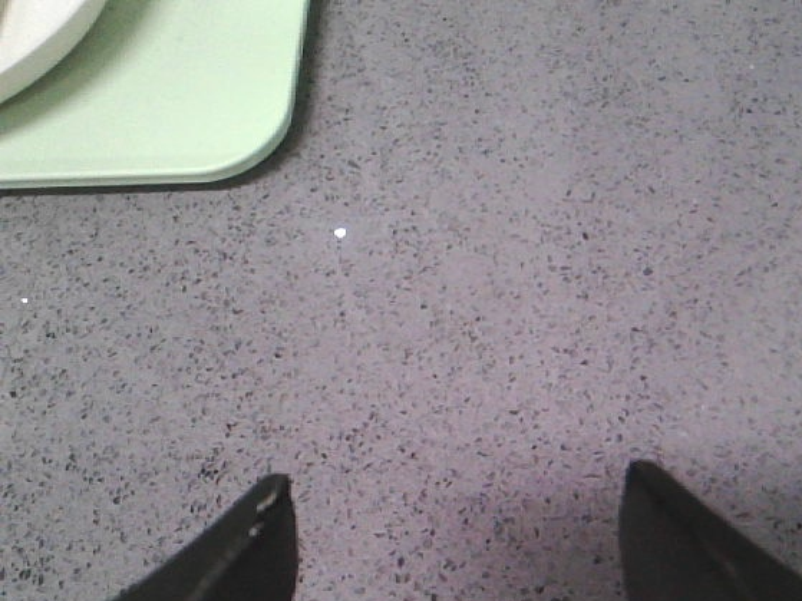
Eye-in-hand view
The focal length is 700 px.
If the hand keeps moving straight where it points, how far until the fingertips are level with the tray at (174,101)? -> 22.7 cm.
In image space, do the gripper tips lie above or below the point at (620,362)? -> Below.
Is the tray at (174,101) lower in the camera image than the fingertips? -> No.
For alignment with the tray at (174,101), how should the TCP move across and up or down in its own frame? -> 12.7 cm to the left, 5.4 cm up.
